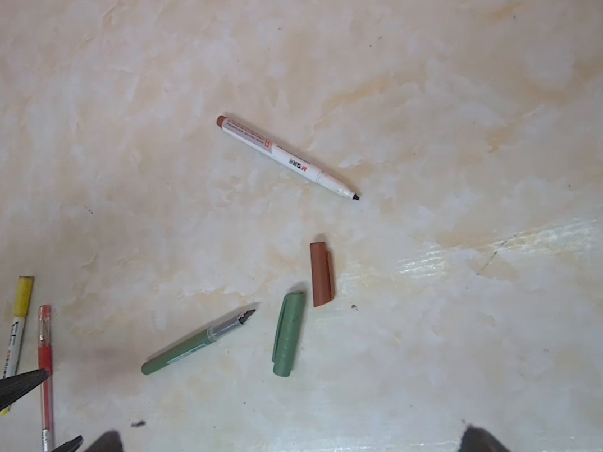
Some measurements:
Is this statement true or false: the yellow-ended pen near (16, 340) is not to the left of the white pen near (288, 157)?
false
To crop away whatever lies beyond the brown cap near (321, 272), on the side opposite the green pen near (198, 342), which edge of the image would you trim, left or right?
right
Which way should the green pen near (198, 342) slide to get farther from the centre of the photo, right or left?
left
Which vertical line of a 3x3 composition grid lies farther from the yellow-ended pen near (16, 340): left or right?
right
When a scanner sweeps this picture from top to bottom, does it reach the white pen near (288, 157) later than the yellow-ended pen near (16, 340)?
no
